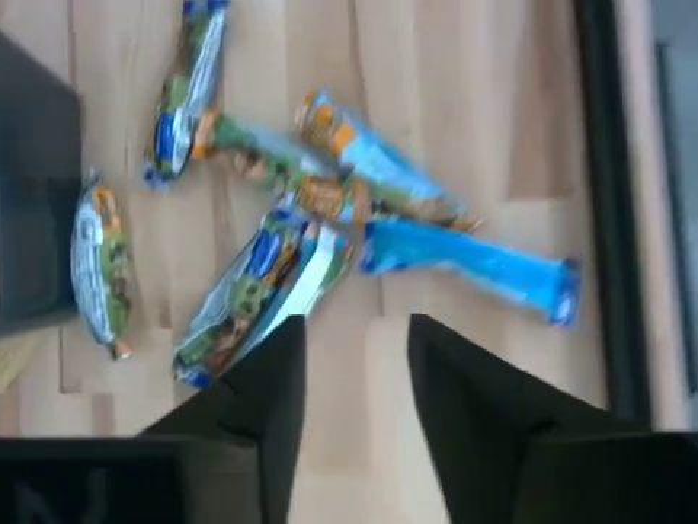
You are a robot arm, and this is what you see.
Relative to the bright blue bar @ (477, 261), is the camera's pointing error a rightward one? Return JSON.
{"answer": "no"}
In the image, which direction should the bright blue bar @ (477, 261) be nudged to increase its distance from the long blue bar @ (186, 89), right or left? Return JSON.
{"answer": "right"}
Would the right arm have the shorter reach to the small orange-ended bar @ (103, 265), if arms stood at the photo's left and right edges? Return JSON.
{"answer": "no"}
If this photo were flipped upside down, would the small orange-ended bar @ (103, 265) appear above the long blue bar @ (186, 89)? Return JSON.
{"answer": "yes"}
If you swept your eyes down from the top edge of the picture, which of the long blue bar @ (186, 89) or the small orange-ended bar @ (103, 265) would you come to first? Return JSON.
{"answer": "the long blue bar"}
